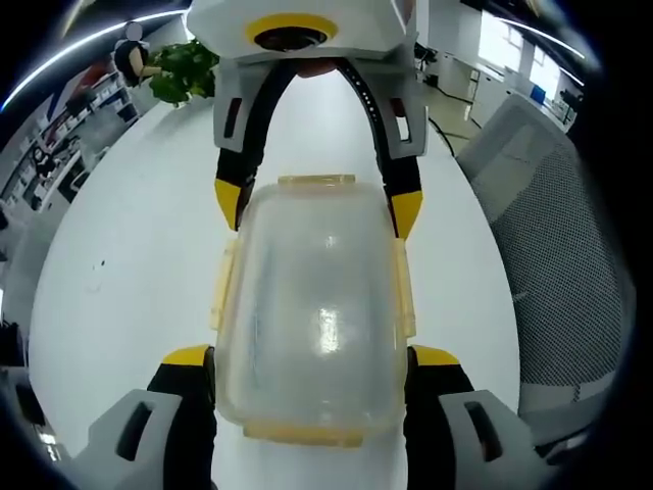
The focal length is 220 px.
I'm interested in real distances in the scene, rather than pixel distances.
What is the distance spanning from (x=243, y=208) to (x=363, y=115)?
0.343 meters

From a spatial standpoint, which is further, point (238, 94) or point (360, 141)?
point (360, 141)

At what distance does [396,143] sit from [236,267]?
0.443ft

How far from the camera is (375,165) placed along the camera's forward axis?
279 millimetres

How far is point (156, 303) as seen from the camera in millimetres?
196

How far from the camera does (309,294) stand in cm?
15.3

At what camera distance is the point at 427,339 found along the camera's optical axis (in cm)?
16.3

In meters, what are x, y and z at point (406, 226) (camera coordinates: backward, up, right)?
(-0.138, 0.014, 0.059)

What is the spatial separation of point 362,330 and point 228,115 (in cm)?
16.1

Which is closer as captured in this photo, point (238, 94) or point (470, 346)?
point (238, 94)

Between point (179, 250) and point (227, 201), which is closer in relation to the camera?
point (227, 201)

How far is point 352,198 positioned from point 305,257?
0.065 metres

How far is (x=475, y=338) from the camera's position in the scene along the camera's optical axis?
155 mm

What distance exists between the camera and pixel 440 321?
170 mm

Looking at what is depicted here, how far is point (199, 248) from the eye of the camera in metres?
0.229

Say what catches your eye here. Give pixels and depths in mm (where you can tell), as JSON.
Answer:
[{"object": "yellow latches", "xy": [405, 291], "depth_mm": 136}, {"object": "white desk", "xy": [122, 265]}, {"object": "end latch", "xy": [304, 435]}, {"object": "green plant", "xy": [184, 71]}, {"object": "mesh chair", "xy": [556, 235]}, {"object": "clear plastic food container", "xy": [311, 311]}]

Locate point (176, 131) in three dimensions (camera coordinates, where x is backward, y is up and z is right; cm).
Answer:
(-44.1, 32.5, -40.1)

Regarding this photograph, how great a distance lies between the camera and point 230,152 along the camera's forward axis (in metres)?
0.120
